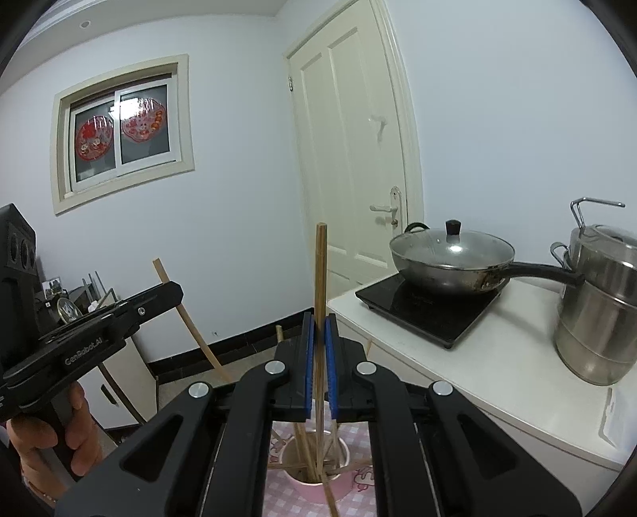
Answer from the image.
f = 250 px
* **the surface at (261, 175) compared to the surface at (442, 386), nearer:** The surface at (442, 386).
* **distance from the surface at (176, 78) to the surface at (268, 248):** 141.1 centimetres.
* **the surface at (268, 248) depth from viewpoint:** 165.8 centimetres.
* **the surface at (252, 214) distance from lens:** 155.1 centimetres.
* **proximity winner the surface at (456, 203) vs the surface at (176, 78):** The surface at (456, 203).
